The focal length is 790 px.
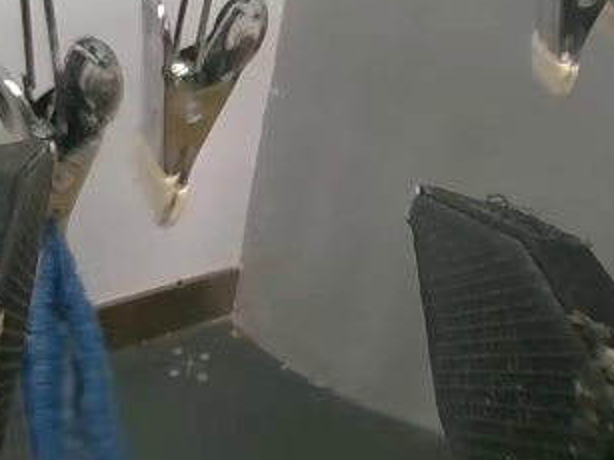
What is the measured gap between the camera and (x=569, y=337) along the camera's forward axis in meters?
0.076

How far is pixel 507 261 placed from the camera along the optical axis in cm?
8.8

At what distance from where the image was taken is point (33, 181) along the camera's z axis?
0.084m

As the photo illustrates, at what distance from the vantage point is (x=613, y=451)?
7.2 cm

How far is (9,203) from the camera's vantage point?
0.076 m

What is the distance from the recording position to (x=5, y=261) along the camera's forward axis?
0.070 m

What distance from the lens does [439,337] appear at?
10.2 cm

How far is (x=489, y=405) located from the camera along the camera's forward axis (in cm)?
8.9

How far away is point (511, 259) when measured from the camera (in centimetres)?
8.7
